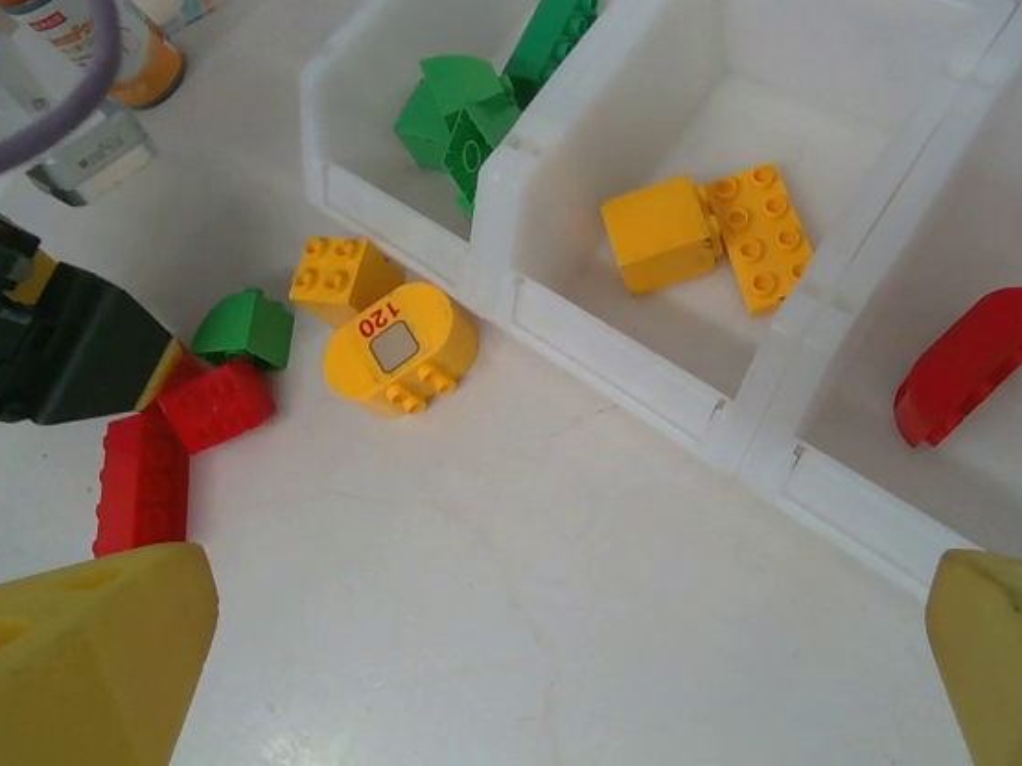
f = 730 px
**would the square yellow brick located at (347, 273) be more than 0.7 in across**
yes

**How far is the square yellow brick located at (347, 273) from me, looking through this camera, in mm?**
318

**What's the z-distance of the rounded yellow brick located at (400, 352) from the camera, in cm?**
30.3

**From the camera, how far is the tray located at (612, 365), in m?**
0.269

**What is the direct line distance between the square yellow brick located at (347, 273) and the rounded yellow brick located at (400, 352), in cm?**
4.6

